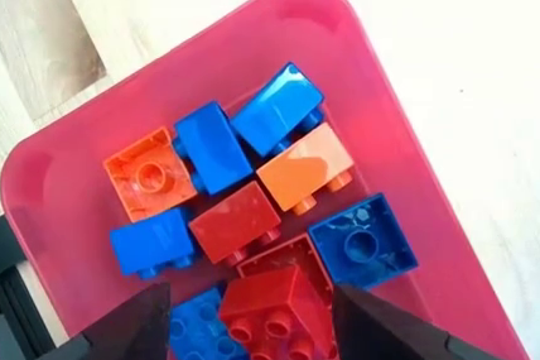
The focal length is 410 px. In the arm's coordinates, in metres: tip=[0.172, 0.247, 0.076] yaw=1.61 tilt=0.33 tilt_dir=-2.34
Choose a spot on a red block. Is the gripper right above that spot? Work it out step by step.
Red block: pixel (242, 220)
Spot straight below the gripper: (273, 255)
Gap right in the picture ~ -0.010 m
Gap up in the picture ~ 0.015 m
Picture right, in the arm's axes = (cos(yaw), sin(yaw)) = (cos(1.61), sin(1.61)) = (-0.039, 0.999)
Picture up, in the arm's axes = (-sin(yaw), cos(yaw)) = (-0.999, -0.039)
Move = gap right * picture right + gap up * picture up = -0.010 * (-0.039, 0.999) + 0.015 * (-0.999, -0.039) = (-0.015, -0.011) m
Target = tip + move = (0.172, 0.247) + (-0.015, -0.011) = (0.157, 0.236) m
Distance to move = sqrt((-0.015)**2 + (-0.011)**2) = 0.019 m
Lined up (within 0.02 m)? 0.019 < 0.02, so yes
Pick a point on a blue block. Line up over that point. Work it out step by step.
Blue block: pixel (357, 238)
Spot straight below the gripper: (273, 255)
Gap right in the picture ~ 0.032 m
Gap up in the picture ~ 0.009 m
Picture right, in the arm's axes = (cos(yaw), sin(yaw)) = (cos(1.61), sin(1.61)) = (-0.039, 0.999)
Picture up, in the arm's axes = (-sin(yaw), cos(yaw)) = (-0.999, -0.039)
Move = gap right * picture right + gap up * picture up = 0.032 * (-0.039, 0.999) + 0.009 * (-0.999, -0.039) = (-0.010, 0.032) m
Target = tip + move = (0.172, 0.247) + (-0.010, 0.032) = (0.162, 0.279) m
Distance to move = sqrt((-0.010)**2 + 0.032**2) = 0.034 m
Lined up before the move (within 0.02 m)? 0.034 >= 0.02, so no
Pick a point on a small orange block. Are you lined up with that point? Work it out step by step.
Small orange block: pixel (148, 172)
Spot straight below the gripper: (273, 255)
Gap right in the picture ~ -0.049 m
Gap up in the picture ~ 0.033 m
Picture right, in the arm's axes = (cos(yaw), sin(yaw)) = (cos(1.61), sin(1.61)) = (-0.039, 0.999)
Picture up, in the arm's axes = (-sin(yaw), cos(yaw)) = (-0.999, -0.039)
Move = gap right * picture right + gap up * picture up = -0.049 * (-0.039, 0.999) + 0.033 * (-0.999, -0.039) = (-0.031, -0.050) m
Target = tip + move = (0.172, 0.247) + (-0.031, -0.050) = (0.141, 0.197) m
Distance to move = sqrt((-0.031)**2 + (-0.050)**2) = 0.059 m
Lined up (within 0.02 m)? 0.059 >= 0.02, so no
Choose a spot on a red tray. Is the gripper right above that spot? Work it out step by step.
Red tray: pixel (63, 207)
Spot straight below the gripper: (273, 255)
Gap right in the picture ~ -0.083 m
Gap up in the picture ~ 0.019 m
Picture right, in the arm's axes = (cos(yaw), sin(yaw)) = (cos(1.61), sin(1.61)) = (-0.039, 0.999)
Picture up, in the arm's axes = (-sin(yaw), cos(yaw)) = (-0.999, -0.039)
Move = gap right * picture right + gap up * picture up = -0.083 * (-0.039, 0.999) + 0.019 * (-0.999, -0.039) = (-0.016, -0.084) m
Target = tip + move = (0.172, 0.247) + (-0.016, -0.084) = (0.156, 0.163) m
Distance to move = sqrt((-0.016)**2 + (-0.084)**2) = 0.086 m
Lined up (within 0.02 m)? 0.086 >= 0.02, so no
